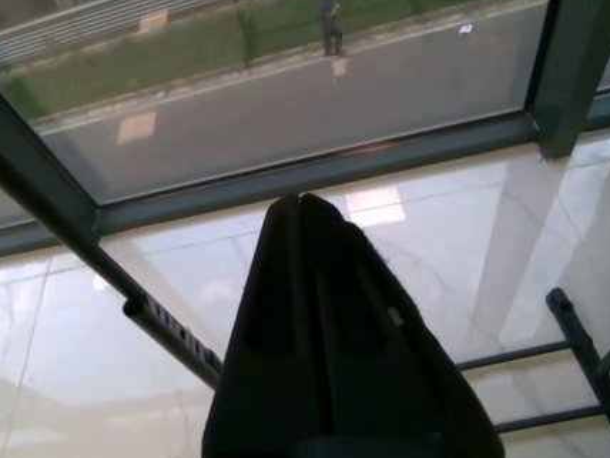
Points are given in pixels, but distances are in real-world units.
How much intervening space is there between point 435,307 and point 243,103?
728mm

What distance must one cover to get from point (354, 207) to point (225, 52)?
0.564 metres

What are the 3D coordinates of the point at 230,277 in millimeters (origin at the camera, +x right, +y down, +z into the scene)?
(-217, 140, 1324)

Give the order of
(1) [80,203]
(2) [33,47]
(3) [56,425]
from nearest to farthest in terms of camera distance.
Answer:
(2) [33,47]
(3) [56,425]
(1) [80,203]

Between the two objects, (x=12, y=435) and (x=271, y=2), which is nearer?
(x=271, y=2)

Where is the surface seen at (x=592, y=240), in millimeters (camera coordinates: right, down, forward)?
(714, 28, 1231)

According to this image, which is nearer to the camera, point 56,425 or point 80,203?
point 56,425

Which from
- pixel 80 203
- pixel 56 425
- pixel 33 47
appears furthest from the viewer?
pixel 80 203

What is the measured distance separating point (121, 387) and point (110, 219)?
1.777 ft

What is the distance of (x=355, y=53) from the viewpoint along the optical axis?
1175 millimetres

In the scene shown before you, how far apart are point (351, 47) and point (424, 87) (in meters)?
0.258

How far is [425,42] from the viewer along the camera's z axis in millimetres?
1177

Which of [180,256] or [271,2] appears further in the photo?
[180,256]

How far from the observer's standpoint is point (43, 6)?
3.109ft

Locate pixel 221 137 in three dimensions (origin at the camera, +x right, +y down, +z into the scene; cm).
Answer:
(-24.5, -26.5, 133.6)

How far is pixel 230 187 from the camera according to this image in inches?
56.67

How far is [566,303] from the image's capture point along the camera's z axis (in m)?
1.121

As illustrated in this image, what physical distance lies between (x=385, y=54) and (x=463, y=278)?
0.600m

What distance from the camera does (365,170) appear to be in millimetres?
1406

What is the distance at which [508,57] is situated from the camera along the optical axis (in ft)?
4.135

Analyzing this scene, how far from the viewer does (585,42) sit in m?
1.096

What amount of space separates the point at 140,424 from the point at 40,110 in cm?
86.2

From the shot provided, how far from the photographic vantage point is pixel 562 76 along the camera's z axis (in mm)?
1218
